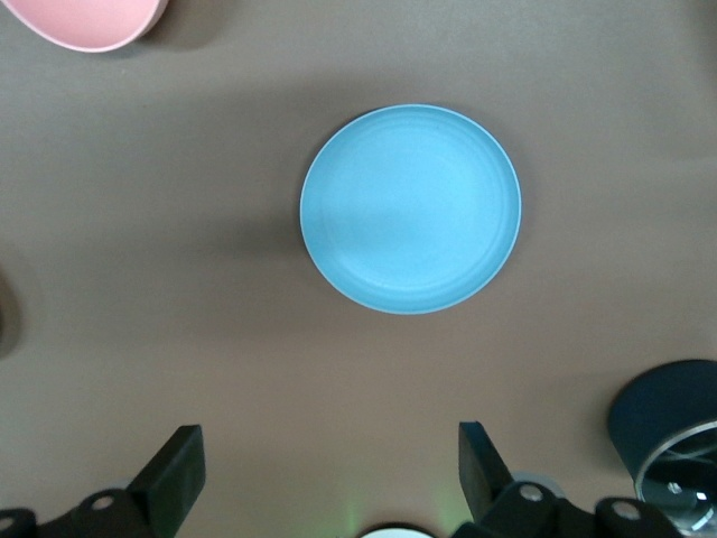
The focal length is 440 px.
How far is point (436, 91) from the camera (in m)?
0.363
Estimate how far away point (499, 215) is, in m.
0.398
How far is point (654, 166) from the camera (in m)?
0.375
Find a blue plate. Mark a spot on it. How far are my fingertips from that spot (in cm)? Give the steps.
Where the fingertips would meet: at (332, 428), depth ≈ 16.4 cm
Blue plate: at (411, 193), depth ≈ 40.1 cm
Ahead = object depth - fingertip depth = 40.1 - 16.4 = 23.7 cm
Right of the fingertips ≈ 5.7 cm
Down from the fingertips ≈ -13.1 cm
Total distance = √(ahead² + right² + down²) = √(23.7² + 5.7² + (-13.1)²) = 27.7 cm
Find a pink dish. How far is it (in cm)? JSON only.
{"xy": [81, 25], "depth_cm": 34.2}
